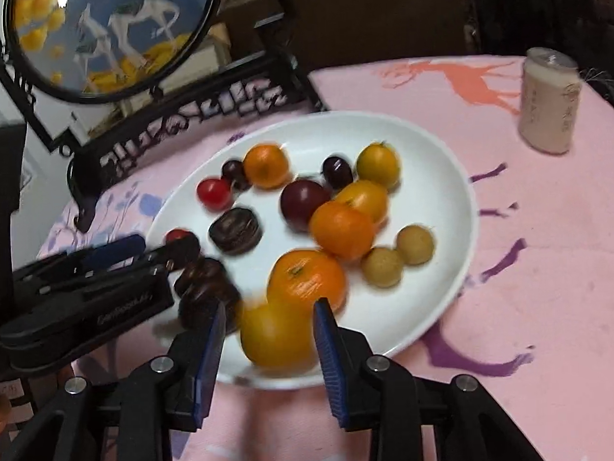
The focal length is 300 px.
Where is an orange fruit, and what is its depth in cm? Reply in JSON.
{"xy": [342, 230], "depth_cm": 16.0}
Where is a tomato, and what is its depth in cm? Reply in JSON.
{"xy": [214, 192], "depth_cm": 26.6}
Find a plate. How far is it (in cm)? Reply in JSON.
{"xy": [435, 195], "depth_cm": 19.4}
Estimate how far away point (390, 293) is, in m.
0.170
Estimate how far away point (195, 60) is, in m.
1.009
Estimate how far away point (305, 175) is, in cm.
27.3
